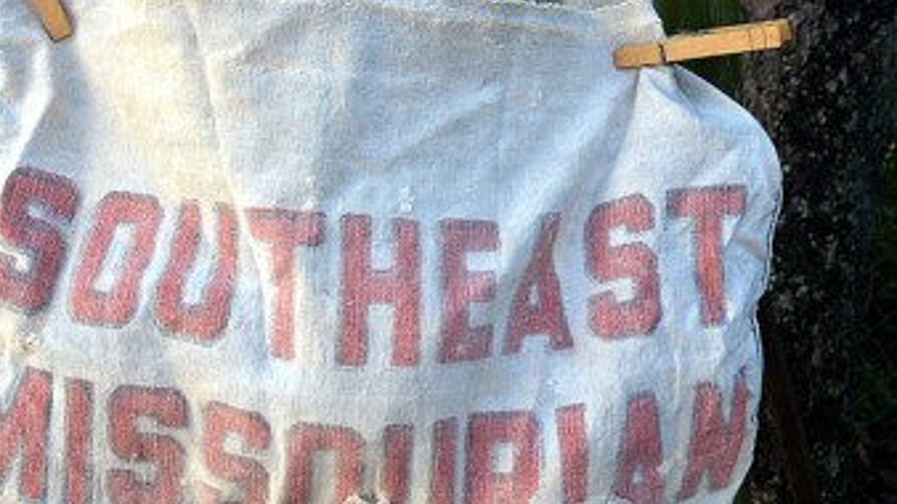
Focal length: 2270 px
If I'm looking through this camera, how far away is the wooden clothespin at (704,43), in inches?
42.0
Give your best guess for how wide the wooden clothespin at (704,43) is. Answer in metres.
0.013
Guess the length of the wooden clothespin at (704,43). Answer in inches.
3.3
